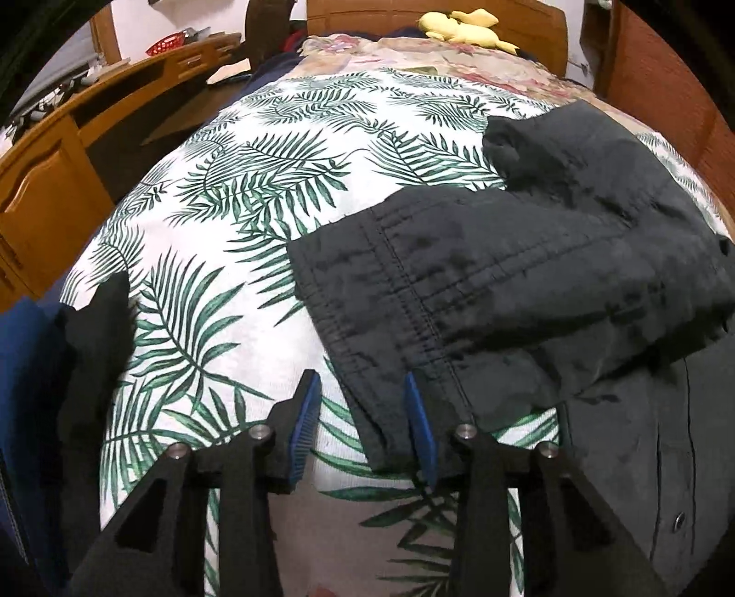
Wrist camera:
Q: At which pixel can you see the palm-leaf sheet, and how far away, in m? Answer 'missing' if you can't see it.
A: (257, 192), 0.19 m
